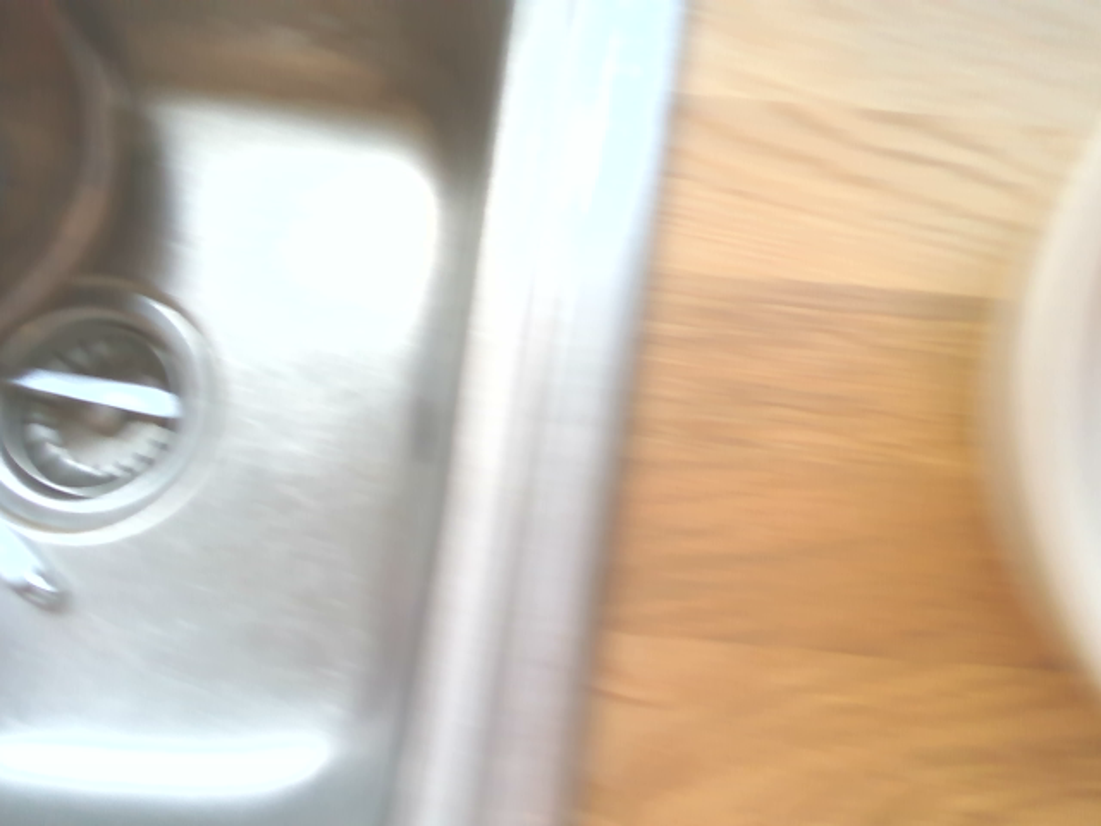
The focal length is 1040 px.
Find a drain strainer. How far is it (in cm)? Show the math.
Pixel: (105, 391)
Opposite edges: (105, 286), (105, 523)
Span in pixels = 523 − 286 = 237 px
Actual span ≈ 9.6 cm
Distance from the camera = focal length × actual span ÷ span in pixels = 1040 × 9.6 ÷ 237 = 42.1 cm
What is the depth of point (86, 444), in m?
0.42
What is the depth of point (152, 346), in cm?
42.5
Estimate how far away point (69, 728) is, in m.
0.41
